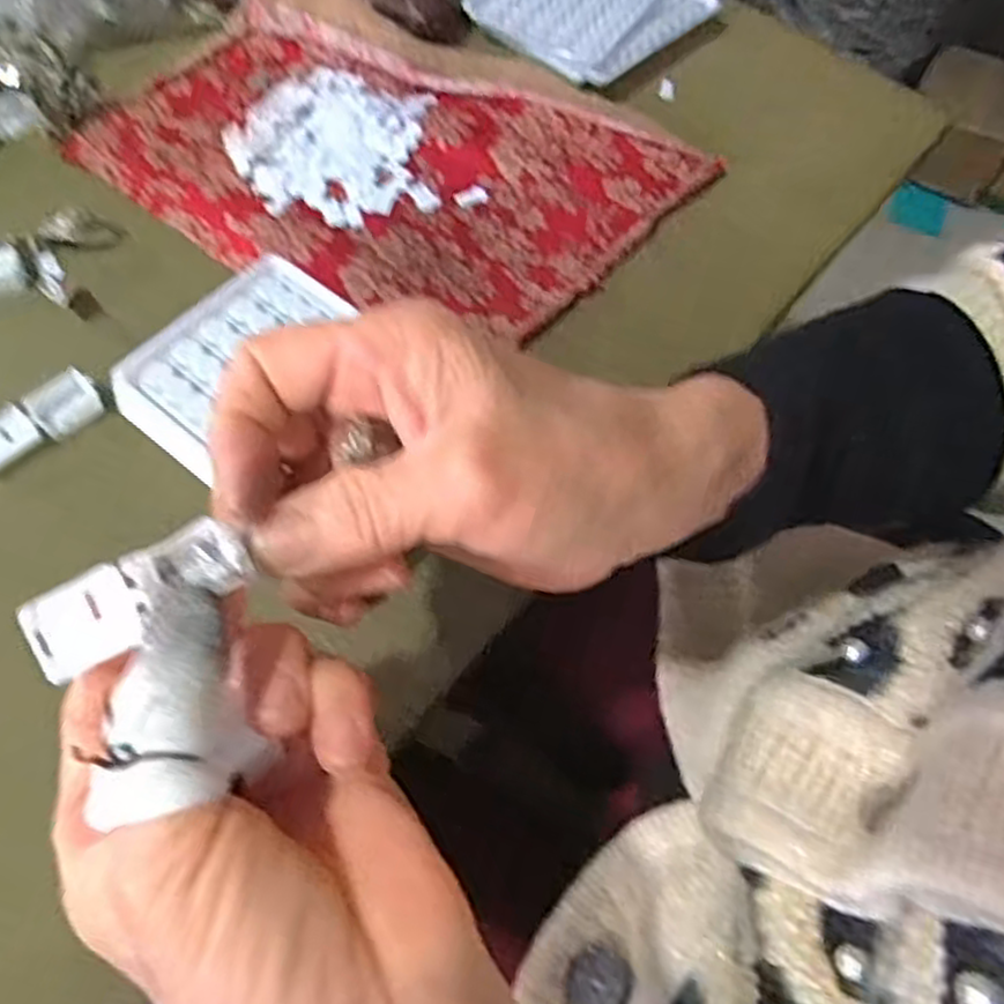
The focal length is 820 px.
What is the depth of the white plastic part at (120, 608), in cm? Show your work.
Edge pixels: (29, 650), (246, 542)
Real size ≈ 5.8 cm
Size in the image = sqrt((246 - 29)^2 + (650 - 542)^2) = 242 px
Depth = focal length * real size / size in the image = 820 * 5.8 / 242 = 19.7 cm
